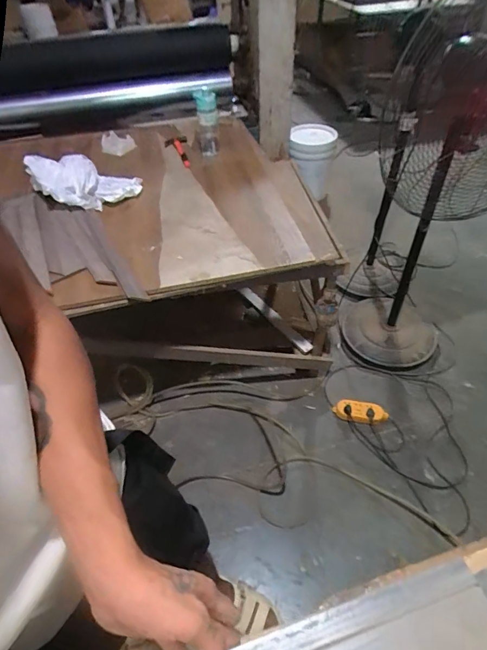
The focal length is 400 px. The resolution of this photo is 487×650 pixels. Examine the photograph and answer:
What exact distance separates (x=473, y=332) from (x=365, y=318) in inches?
18.04

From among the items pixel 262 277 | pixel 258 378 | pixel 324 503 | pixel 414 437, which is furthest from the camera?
pixel 258 378

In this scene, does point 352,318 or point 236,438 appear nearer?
point 236,438

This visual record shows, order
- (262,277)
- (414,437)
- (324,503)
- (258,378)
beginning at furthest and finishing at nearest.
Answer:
(258,378), (414,437), (324,503), (262,277)

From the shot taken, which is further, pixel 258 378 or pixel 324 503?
pixel 258 378

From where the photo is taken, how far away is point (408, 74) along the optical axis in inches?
50.07

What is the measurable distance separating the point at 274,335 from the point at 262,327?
5.9cm

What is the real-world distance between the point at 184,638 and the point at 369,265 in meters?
1.793

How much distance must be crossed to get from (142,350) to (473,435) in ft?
3.912

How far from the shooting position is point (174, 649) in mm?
371

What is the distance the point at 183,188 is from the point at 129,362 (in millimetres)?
653

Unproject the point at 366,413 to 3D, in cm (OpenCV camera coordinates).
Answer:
(45.2, 32.3, 145.3)

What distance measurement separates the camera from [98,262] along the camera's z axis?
1.096 m

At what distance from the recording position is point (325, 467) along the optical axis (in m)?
1.359

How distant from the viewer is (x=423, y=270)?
191.5cm

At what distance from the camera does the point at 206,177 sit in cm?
147.7

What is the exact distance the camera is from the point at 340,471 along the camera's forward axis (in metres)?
1.351

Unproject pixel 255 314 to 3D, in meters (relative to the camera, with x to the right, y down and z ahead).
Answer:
(0.048, -0.042, 1.645)

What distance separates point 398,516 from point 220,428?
64.8 cm

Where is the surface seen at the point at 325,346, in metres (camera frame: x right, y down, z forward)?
(0.321, 0.086, 1.550)

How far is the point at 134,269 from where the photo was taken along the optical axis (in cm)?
112.5

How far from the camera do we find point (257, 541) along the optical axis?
4.024 ft

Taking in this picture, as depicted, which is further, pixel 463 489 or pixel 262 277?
pixel 463 489
